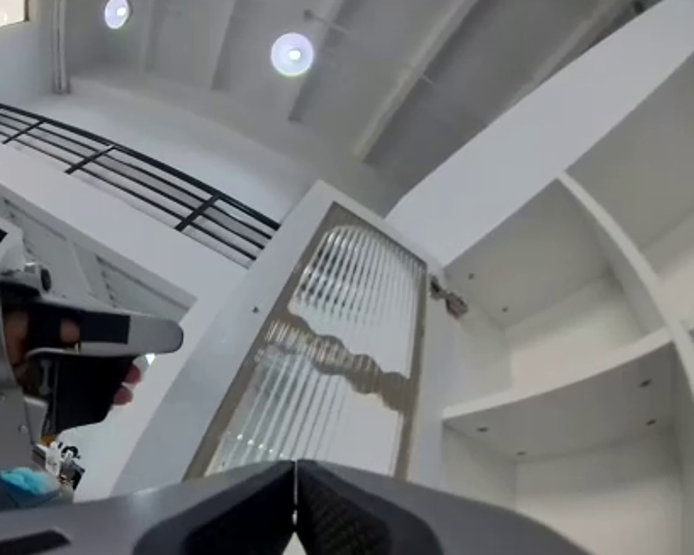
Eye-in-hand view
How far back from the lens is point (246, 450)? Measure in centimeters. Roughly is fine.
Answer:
17 centimeters.
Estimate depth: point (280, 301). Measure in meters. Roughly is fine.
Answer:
0.28 meters.
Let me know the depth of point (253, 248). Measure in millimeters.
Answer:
2396 millimeters.
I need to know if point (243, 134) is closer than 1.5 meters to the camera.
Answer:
Nope.
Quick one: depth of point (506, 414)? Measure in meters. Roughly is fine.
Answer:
0.25 meters.
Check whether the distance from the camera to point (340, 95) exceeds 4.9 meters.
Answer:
Nope.
